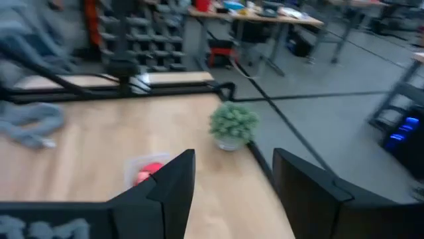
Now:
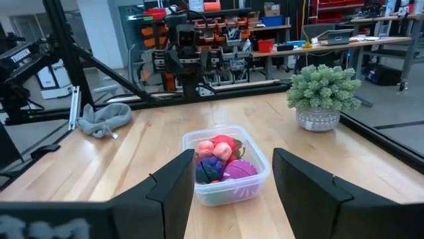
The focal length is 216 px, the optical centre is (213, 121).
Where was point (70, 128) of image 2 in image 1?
out of view
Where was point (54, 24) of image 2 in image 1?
out of view
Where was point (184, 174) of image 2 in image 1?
on the gripper
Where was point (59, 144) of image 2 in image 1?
out of view
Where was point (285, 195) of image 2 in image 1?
on the gripper
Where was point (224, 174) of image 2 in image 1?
hidden
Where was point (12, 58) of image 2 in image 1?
out of view
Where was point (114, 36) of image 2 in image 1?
out of view
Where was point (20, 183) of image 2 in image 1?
out of view
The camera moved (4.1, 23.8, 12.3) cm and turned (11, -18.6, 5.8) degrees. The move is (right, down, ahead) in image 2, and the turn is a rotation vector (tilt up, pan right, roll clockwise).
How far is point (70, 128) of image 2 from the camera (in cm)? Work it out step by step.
Same point in image 1: out of view, so can't triangulate
Depth ~ 66.4 cm
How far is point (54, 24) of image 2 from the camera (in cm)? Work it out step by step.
Same point in image 1: out of view, so can't triangulate
Depth ~ 62.0 cm
